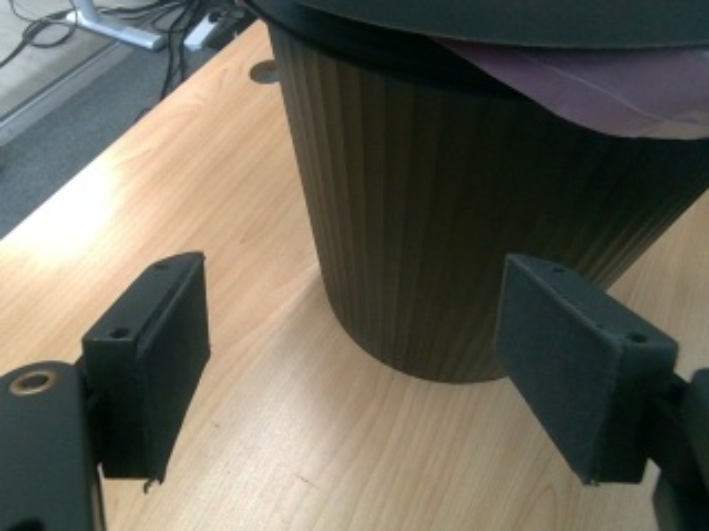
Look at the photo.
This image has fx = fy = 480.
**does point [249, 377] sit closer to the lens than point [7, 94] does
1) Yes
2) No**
1

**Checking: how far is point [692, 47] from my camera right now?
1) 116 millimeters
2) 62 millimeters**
1

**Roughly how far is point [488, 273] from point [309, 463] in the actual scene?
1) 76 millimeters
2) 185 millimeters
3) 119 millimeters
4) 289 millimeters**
2

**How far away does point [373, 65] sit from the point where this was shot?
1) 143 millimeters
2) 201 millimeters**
1

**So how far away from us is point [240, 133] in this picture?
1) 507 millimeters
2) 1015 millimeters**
1

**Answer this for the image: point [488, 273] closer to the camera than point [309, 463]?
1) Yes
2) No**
1

